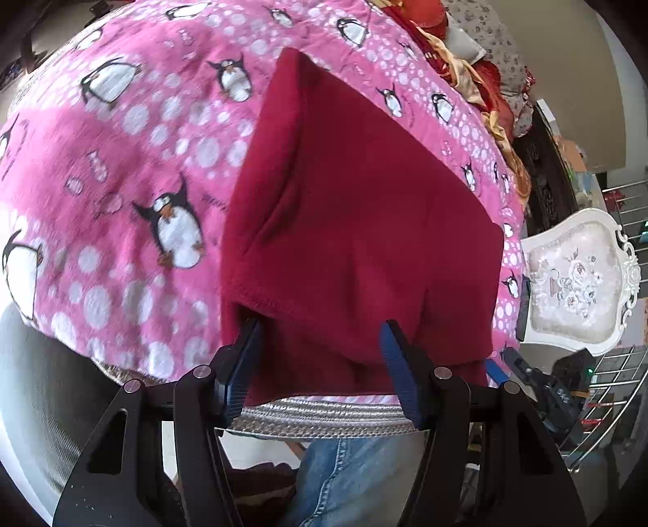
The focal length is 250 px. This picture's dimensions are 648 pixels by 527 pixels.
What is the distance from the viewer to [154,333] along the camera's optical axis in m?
0.111

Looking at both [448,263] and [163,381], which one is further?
[448,263]

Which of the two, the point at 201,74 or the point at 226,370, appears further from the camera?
the point at 201,74

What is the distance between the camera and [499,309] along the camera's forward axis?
1.263ft

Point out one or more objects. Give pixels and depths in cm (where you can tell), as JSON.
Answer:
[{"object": "white ornate chair", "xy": [575, 280]}, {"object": "dark red garment", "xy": [357, 203], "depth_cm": 17.8}, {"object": "pink penguin blanket", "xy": [121, 161], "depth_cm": 10.5}]

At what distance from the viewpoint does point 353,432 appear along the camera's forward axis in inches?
7.49

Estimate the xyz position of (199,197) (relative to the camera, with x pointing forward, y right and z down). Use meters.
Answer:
(0.142, -0.077, -0.043)

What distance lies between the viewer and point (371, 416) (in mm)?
200

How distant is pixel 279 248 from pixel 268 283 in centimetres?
2.2

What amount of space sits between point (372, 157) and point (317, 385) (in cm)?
17.6

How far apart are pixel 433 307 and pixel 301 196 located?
6.51 inches

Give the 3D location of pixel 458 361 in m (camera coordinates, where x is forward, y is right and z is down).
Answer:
(0.234, 0.155, 0.109)

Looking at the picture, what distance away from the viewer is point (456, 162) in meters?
0.340

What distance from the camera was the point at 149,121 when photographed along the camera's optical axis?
0.116m

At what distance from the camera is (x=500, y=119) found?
70.5 centimetres

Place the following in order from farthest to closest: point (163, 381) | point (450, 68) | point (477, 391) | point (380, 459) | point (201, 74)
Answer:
point (450, 68) > point (380, 459) > point (201, 74) > point (163, 381) > point (477, 391)

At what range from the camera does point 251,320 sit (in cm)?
11.0

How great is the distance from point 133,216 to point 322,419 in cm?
20.1
